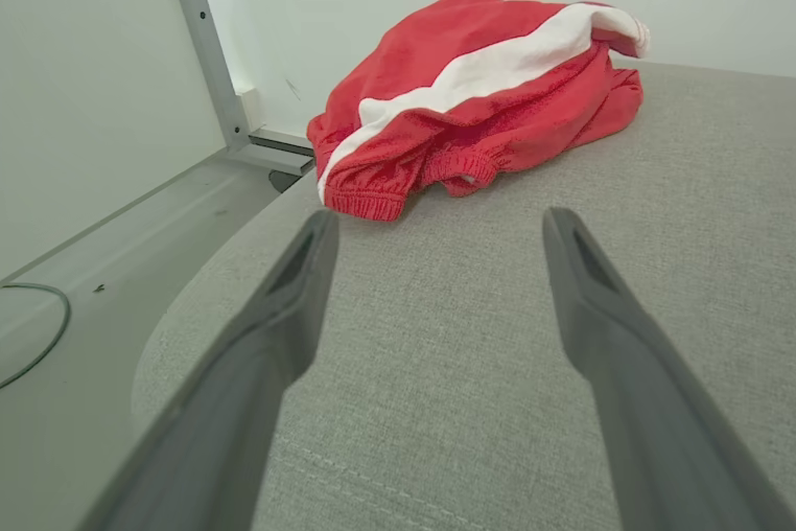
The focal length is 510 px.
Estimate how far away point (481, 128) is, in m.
0.328
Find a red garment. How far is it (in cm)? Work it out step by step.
Pixel: (488, 87)
Edges: (317, 155), (636, 20)
Size in the image = √((636 - 317)² + (155 - 20)²) = 346 px
Physical size ≈ 24.8 cm
Distance = focal length × physical size / size in the image = 510 × 24.8 / 346 = 36.6 cm
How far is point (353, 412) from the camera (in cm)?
23.1
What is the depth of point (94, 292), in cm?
84.3
